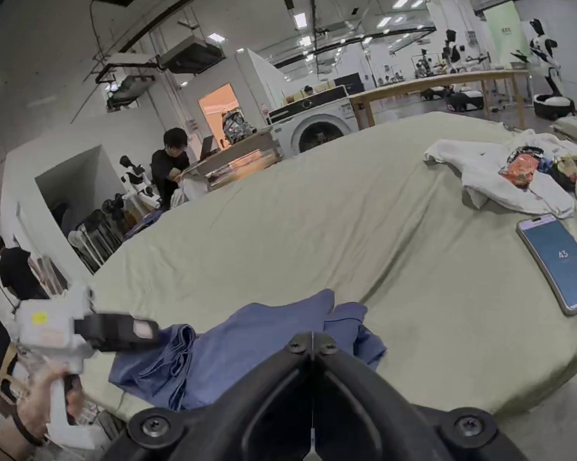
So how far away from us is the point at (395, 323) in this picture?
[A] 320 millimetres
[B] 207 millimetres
[B]
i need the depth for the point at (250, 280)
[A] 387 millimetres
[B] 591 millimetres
[A]
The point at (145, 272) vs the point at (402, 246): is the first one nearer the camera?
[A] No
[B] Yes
[A]
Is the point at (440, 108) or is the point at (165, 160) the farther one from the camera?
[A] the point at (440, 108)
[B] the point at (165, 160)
[A]
